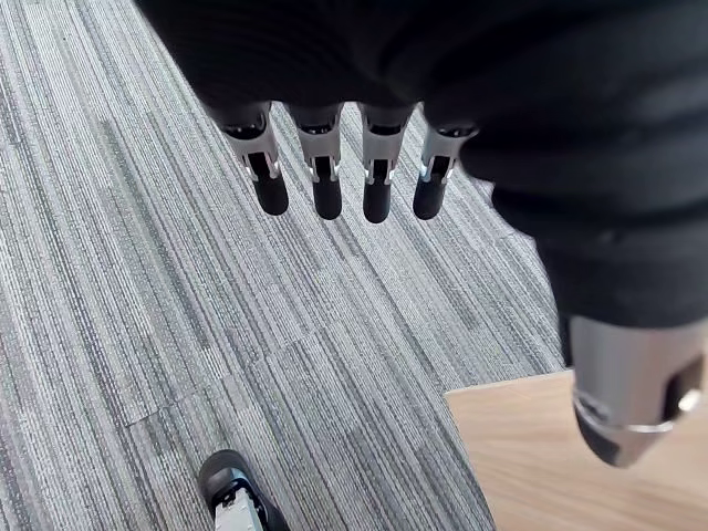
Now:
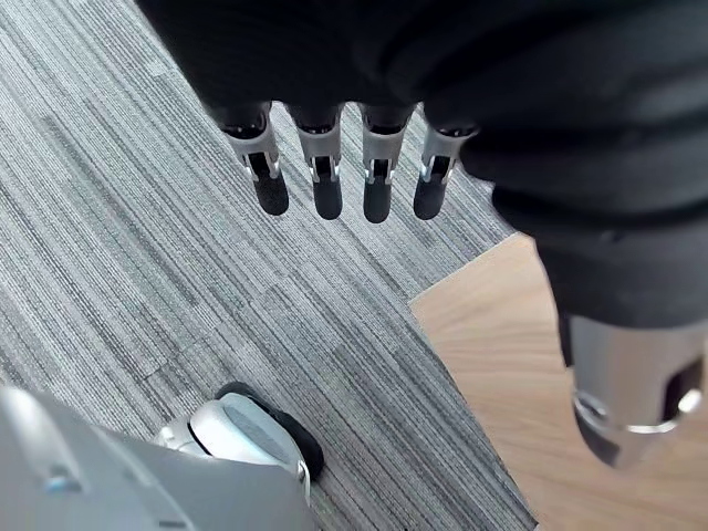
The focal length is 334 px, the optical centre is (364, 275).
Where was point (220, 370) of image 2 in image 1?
[215, 432]
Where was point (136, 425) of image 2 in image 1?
[102, 483]
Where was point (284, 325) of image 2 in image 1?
[299, 391]
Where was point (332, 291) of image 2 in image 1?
[359, 360]
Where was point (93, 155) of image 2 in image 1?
[141, 167]
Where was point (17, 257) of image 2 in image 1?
[29, 257]
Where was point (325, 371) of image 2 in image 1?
[335, 457]
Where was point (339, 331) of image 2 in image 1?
[358, 410]
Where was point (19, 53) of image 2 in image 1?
[95, 55]
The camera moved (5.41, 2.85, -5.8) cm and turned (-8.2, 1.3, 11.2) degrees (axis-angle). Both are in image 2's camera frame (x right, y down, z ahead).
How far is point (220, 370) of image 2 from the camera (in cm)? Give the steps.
In image 1: (215, 432)
Lens distortion: small
Corrected for the turn = (215, 432) rotated by (8.2, -1.3, -11.2) degrees = (242, 403)
Disparity in y = 403 - 370 = 33 px
Pixels from centre = 403 - 275 = 128 px
Depth = (focal length × move down - pixels from centre × move ahead) / disparity = (334 × 2.85 - 128 × (-5.8)) / 33 = (951.9 - (-742.4)) / 33 = 1694.3 / 33 = 51.3 cm
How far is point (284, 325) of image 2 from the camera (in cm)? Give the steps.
In image 1: (299, 391)
Lens distortion: small
Corrected for the turn = (299, 391) rotated by (8.2, -1.3, -11.2) degrees = (312, 351)
Disparity in x = 312 - 284 = 28 px
Pixels from centre = 312 - 364 = -52 px
Depth = (focal length × move right - pixels from centre × move ahead) / disparity = (334 × 5.41 - (-52) × (-5.8)) / 28 = (1806.94 - 301.6) / 28 = 1505.34 / 28 = 53.8 cm
